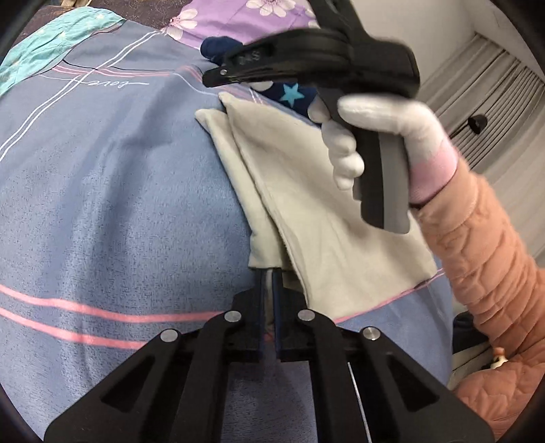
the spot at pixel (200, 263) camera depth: 4 inches
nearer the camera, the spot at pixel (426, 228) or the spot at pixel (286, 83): the spot at pixel (426, 228)
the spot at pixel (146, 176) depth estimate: 5 inches
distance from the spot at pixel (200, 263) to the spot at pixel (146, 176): 3 inches
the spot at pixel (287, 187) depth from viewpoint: 7 inches
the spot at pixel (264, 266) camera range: 5 inches
